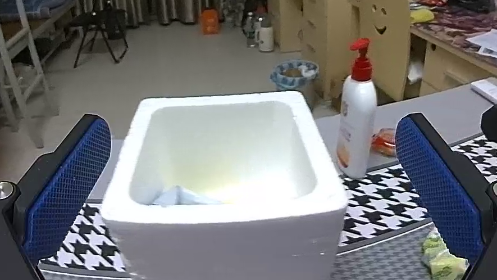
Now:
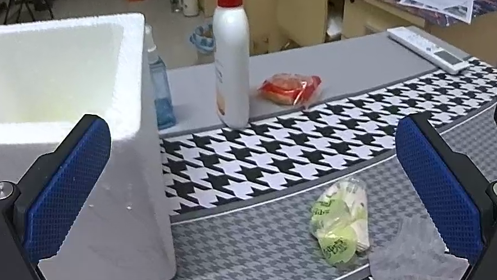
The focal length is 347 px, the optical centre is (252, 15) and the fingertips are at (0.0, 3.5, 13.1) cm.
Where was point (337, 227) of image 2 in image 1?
[446, 257]
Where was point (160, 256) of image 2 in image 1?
out of view
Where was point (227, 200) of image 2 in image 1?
[356, 239]
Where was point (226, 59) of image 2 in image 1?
[356, 123]
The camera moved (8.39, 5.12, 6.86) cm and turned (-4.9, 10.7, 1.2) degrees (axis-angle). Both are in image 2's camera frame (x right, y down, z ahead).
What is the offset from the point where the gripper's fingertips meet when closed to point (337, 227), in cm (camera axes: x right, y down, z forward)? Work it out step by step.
Same point in image 1: (446, 257)
Lens distortion: too large to triangulate
Depth ~ 23.4 cm
Right of the camera ~ 6.9 cm
Down from the camera ~ 17.0 cm
From the fingertips = (right, down, depth) - fingertips = (6.9, 17.0, 23.4) - (0.0, 3.5, 13.1) = (6.9, 13.5, 10.3) cm
Would closing now pinch that exact spot? no
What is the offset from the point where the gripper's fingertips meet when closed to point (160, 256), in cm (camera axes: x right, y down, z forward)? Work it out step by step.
Same point in image 1: out of view, so can't triangulate
Depth ~ 19.0 cm
Right of the camera ~ -6.3 cm
Down from the camera ~ 16.6 cm
From the fingertips = (right, down, depth) - fingertips = (-6.3, 16.6, 19.0) - (0.0, 3.5, 13.1) = (-6.3, 13.1, 5.9) cm
Would closing now pinch that exact spot? no
